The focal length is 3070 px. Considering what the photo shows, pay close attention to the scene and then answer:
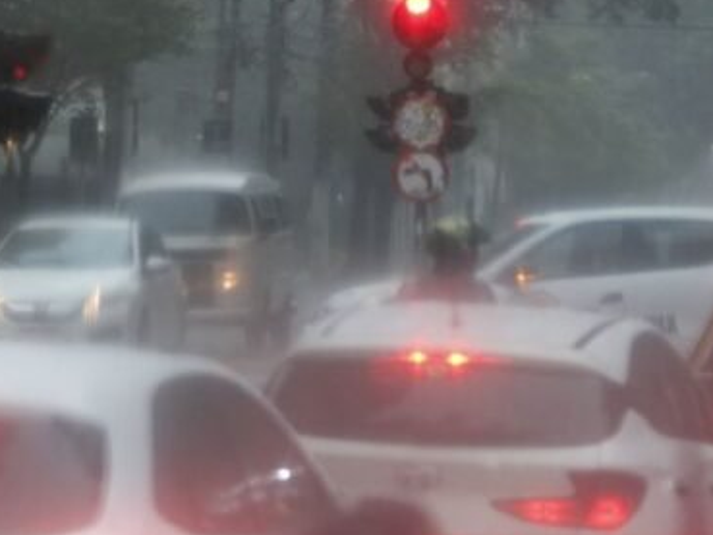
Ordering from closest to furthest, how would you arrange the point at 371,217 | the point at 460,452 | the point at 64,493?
1. the point at 64,493
2. the point at 460,452
3. the point at 371,217

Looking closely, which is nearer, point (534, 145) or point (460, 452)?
point (460, 452)

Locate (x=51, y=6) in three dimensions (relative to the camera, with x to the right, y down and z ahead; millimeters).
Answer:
(-4793, -4110, 48750)

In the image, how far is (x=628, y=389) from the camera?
1082 centimetres

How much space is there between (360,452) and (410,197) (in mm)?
13521

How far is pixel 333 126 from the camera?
183ft

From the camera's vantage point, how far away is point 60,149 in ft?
208

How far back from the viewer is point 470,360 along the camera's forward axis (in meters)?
10.8

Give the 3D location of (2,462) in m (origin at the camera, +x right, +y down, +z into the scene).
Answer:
(-0.88, 0.49, 7.80)

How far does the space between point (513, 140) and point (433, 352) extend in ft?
185

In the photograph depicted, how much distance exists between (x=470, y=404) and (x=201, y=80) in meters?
60.2

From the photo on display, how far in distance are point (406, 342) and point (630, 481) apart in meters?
1.02

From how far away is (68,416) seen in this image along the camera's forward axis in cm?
790

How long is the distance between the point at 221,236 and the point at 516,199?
35.3 m

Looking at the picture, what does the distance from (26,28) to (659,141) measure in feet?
108

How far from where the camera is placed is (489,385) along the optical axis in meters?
10.8

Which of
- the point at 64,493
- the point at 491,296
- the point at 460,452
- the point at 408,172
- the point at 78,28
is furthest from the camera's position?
the point at 78,28

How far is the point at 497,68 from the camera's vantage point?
64324mm

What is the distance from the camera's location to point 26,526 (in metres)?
7.67

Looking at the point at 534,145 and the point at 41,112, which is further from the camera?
the point at 534,145

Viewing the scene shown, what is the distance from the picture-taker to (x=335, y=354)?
11.1 metres

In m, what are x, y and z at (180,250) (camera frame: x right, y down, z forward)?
(-2.03, -0.20, 35.80)

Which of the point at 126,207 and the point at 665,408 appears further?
the point at 126,207
